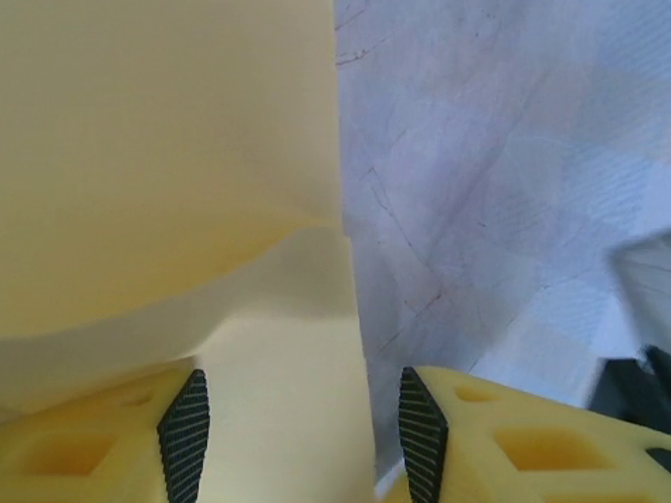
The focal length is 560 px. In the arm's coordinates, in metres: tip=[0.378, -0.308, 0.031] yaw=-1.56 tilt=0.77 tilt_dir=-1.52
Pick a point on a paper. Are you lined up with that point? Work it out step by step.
Paper: pixel (97, 179)
Where the gripper would land if lowered vertically: (258, 363)
Error right in the picture ≈ -0.024 m
Error up in the picture ≈ 0.043 m
Picture right, in the arm's axes = (cos(yaw), sin(yaw)) = (cos(-1.56), sin(-1.56)) = (0.011, -1.000)
Picture up, in the arm's axes = (-sin(yaw), cos(yaw)) = (1.000, 0.011)
Move = error right × picture right + error up × picture up = -0.024 × (0.011, -1.000) + 0.043 × (1.000, 0.011) = (0.043, 0.024) m
Target = tip + move = (0.378, -0.308) + (0.043, 0.024) = (0.421, -0.284) m
Length of the move = √(0.043² + 0.024²) = 0.049 m
Lined up (within 0.02 m)? 0.049 ≥ 0.02, so no
